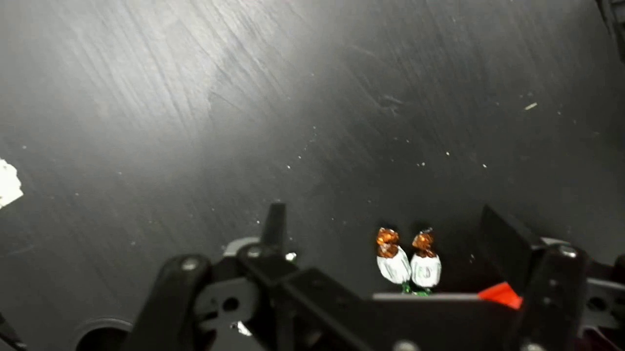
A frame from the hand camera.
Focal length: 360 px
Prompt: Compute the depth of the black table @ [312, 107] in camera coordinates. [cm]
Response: 24.5

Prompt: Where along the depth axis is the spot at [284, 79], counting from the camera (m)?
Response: 0.242

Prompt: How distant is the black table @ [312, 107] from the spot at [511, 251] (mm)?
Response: 154

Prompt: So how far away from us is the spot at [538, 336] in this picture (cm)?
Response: 7.2

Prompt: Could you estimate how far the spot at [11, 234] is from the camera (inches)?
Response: 11.1

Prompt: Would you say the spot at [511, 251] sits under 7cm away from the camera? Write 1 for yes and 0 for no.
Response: 0

